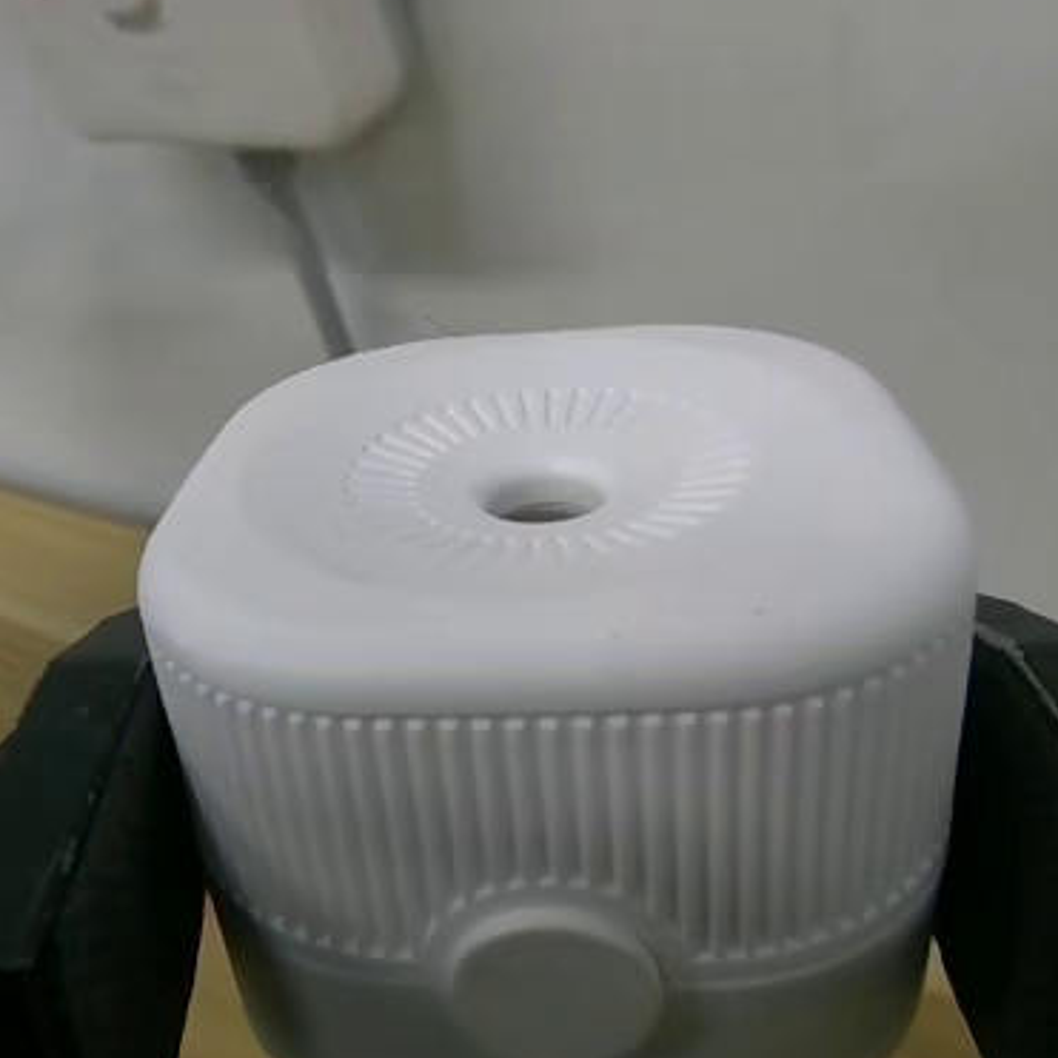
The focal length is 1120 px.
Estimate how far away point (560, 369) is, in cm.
10.0
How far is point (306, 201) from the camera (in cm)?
25.6
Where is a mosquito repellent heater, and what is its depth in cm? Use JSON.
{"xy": [557, 643], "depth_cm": 6.1}
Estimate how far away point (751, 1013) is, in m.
0.069
